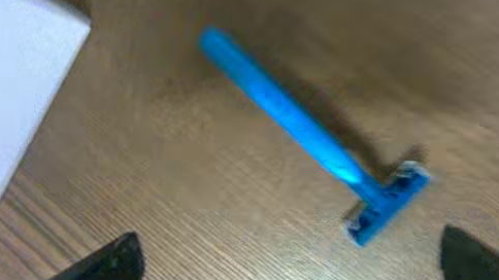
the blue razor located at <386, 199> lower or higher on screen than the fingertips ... higher
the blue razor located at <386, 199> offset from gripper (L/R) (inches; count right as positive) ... 1.7
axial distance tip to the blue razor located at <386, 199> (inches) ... 1.7
